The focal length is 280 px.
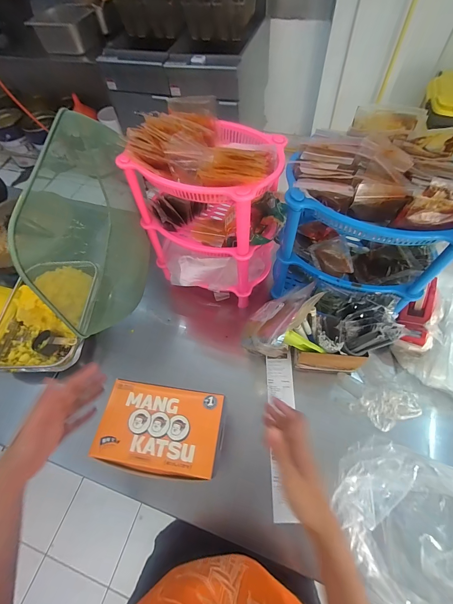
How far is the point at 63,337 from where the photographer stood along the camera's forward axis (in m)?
0.654

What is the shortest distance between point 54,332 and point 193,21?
174.2cm

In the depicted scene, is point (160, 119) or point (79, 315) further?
point (79, 315)

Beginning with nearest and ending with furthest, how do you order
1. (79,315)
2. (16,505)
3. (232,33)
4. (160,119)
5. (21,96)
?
1. (16,505)
2. (160,119)
3. (79,315)
4. (232,33)
5. (21,96)

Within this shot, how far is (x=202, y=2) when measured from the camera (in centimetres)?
140.3

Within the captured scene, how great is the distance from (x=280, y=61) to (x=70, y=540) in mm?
3008

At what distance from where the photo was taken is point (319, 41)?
180.7 cm

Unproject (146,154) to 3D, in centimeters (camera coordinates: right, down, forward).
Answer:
(-13.3, -24.6, 46.7)

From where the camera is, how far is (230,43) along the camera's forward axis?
1.481m

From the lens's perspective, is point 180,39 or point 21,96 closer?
point 180,39

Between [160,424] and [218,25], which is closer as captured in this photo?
[160,424]

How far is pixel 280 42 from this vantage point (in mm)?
1882

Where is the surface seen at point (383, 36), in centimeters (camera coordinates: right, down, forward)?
(86.2, -145.8, 154.3)

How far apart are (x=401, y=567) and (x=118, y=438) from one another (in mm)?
484

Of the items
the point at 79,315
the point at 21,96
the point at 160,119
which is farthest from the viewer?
the point at 21,96

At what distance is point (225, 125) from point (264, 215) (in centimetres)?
18.5

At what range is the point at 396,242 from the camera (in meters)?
0.400

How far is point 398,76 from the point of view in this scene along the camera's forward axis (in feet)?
6.050

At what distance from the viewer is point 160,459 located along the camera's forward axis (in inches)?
15.08

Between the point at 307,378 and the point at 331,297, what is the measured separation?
0.652 ft

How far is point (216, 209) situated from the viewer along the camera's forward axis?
65.3 cm

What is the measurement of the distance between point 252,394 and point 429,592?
0.406 m

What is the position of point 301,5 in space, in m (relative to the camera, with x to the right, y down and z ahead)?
(0.457, -1.807, 1.707)
